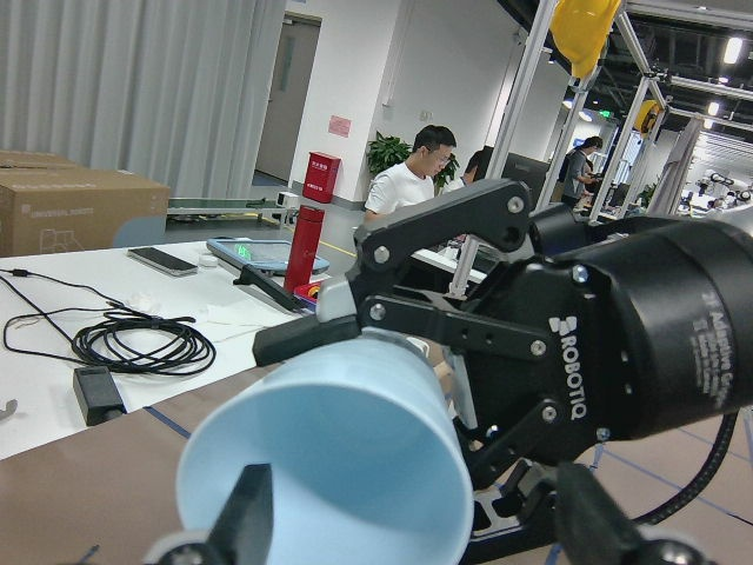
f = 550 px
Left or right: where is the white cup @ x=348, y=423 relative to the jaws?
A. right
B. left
B.
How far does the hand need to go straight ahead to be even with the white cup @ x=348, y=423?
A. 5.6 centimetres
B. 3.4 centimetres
A.
